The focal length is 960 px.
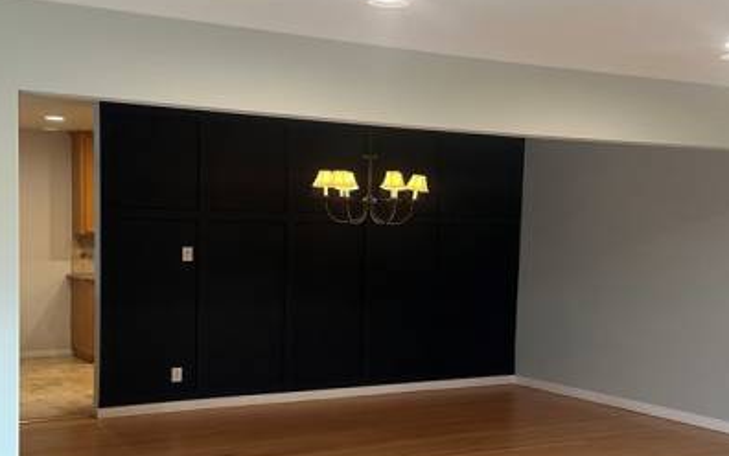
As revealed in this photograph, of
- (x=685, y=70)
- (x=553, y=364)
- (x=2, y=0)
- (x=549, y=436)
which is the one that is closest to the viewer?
(x=2, y=0)

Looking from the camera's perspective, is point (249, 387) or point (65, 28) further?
point (249, 387)

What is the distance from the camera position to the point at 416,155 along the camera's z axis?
28.5ft

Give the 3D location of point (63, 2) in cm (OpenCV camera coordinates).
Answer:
(-118, -88, 388)

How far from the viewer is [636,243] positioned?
26.0ft

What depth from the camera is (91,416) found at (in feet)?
23.7

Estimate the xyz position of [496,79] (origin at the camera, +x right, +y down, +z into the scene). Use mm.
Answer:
(672, -750, 4942)

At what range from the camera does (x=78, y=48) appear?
393 cm

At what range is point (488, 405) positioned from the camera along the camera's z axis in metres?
8.10

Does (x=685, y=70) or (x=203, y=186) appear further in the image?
(x=203, y=186)

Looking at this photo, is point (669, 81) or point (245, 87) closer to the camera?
point (245, 87)

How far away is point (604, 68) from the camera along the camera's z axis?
5157 mm

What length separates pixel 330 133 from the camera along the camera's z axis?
8248 mm

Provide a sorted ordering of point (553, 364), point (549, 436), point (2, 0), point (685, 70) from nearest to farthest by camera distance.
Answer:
point (2, 0)
point (685, 70)
point (549, 436)
point (553, 364)

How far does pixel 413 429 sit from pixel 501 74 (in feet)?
10.4

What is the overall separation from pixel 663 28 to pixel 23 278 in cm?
736

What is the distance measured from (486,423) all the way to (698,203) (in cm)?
238

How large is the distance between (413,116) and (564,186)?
14.2ft

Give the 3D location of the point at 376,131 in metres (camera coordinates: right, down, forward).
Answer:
(0.11, -0.84, 8.47)

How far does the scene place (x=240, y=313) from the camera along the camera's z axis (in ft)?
25.8

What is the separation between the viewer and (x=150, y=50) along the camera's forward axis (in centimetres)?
406

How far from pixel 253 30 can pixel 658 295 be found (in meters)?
4.72

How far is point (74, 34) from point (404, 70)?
1529mm
